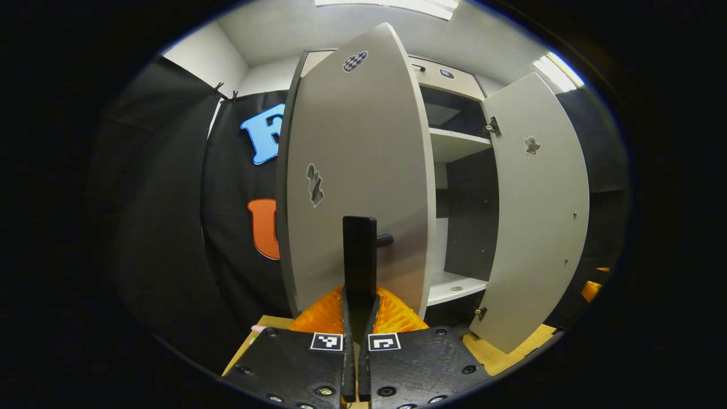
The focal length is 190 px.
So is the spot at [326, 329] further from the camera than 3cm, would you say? Yes
